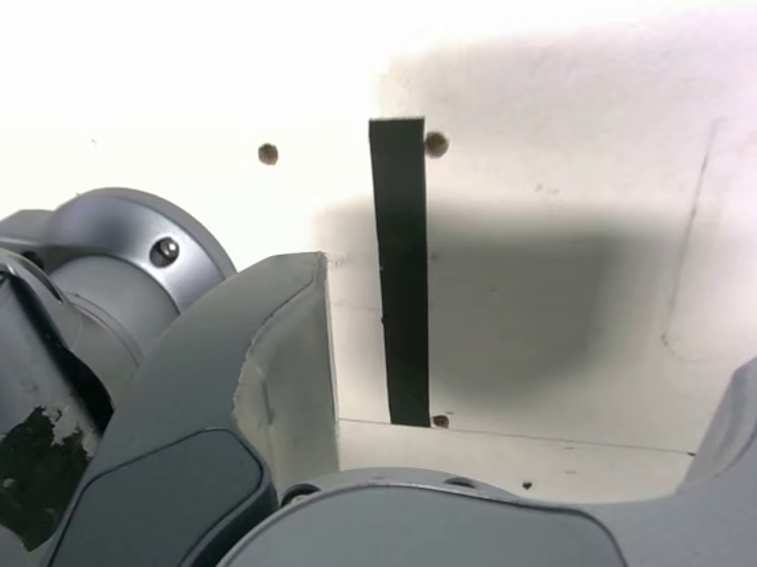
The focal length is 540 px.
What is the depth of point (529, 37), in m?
0.169
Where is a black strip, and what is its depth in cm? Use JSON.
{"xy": [401, 267], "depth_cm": 22.3}
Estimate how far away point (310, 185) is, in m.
0.213
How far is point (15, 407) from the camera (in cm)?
16.0
